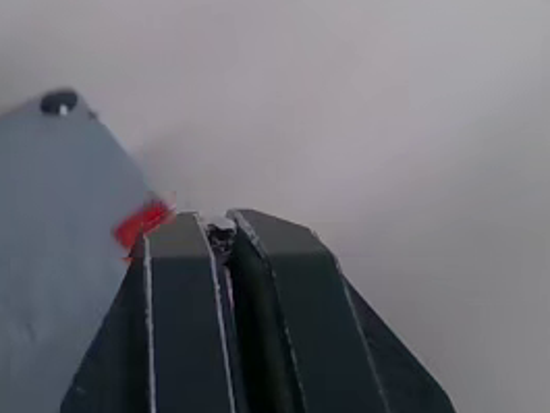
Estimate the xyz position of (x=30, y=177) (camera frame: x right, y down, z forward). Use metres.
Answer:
(-0.041, -0.005, 0.131)

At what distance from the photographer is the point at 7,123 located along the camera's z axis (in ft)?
0.456

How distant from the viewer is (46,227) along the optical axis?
0.124 meters

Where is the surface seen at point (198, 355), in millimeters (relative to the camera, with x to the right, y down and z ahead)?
(-6, 12, 66)

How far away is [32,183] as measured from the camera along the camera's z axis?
0.130 meters

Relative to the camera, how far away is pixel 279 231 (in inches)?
3.60

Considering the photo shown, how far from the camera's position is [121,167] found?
136mm

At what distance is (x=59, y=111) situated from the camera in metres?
0.143

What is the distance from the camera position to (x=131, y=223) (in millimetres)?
128

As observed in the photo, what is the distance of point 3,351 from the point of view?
110 millimetres

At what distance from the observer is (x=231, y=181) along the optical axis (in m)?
0.217
